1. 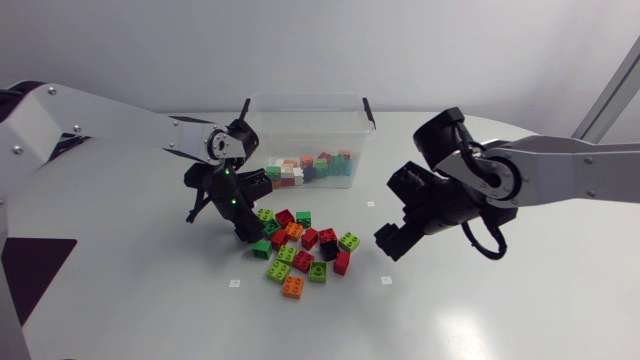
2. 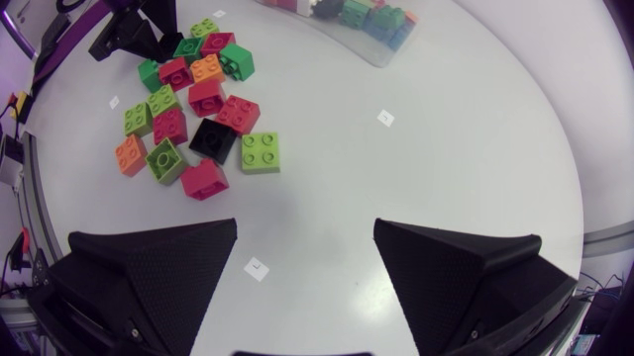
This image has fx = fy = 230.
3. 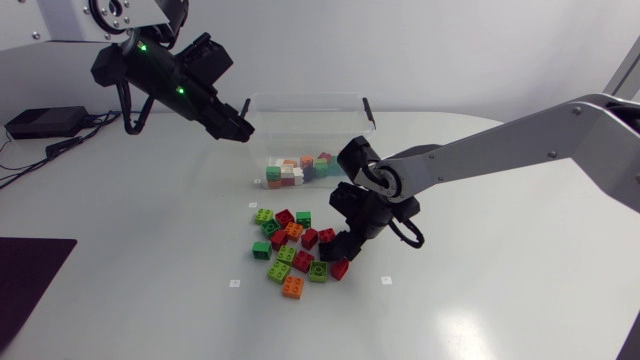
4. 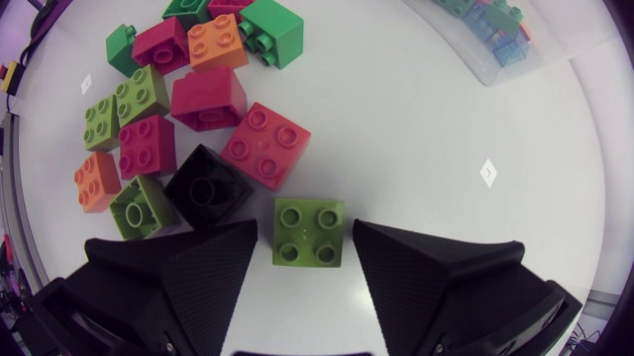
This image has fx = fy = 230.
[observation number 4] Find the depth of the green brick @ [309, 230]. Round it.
About 10 cm from the camera.
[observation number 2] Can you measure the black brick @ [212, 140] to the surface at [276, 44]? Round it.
That's roughly 15 cm.
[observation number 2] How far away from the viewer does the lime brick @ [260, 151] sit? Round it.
Looks like 19 cm.
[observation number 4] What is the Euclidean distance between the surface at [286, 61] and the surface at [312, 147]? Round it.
Best guess: 5 cm.
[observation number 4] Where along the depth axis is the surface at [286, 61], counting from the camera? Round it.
12 cm, roughly.
